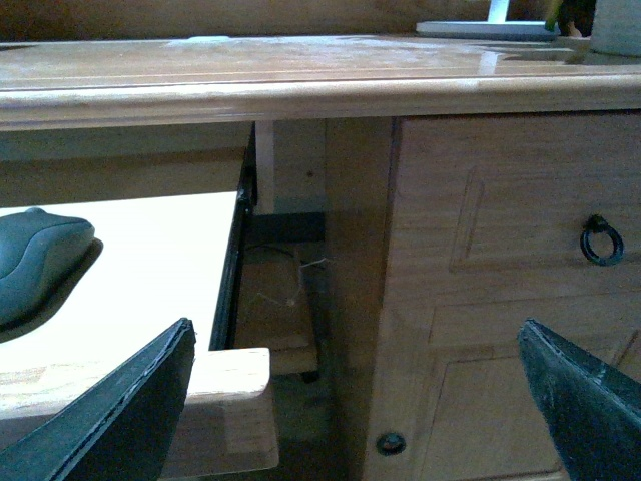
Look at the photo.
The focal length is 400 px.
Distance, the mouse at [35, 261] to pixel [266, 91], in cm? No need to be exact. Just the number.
18
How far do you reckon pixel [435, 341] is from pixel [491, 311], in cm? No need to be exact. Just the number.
7
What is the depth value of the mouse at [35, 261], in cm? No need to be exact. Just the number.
19
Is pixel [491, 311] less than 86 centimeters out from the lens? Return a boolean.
True
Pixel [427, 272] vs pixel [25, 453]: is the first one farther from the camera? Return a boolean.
True
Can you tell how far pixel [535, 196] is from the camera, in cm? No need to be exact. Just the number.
36
